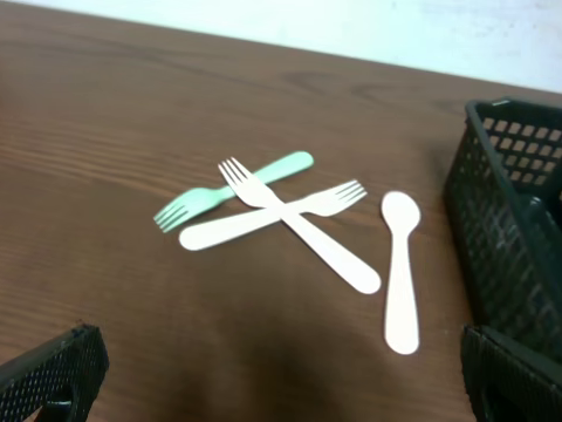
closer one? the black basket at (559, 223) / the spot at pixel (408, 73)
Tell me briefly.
Pretty sure it's the black basket at (559, 223).
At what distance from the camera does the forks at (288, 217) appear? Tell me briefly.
About 30.8 centimeters from the camera.
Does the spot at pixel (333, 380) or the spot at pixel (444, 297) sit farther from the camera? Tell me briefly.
The spot at pixel (444, 297) lies farther out.
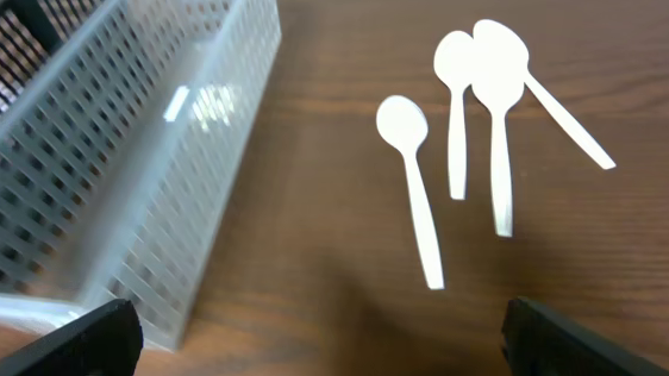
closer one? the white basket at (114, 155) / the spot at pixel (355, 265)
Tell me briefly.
Pretty sure it's the spot at pixel (355, 265).
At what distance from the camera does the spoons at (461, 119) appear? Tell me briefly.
About 30.1 centimeters from the camera.
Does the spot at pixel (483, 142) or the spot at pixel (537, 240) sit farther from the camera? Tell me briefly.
The spot at pixel (483, 142) lies farther out.
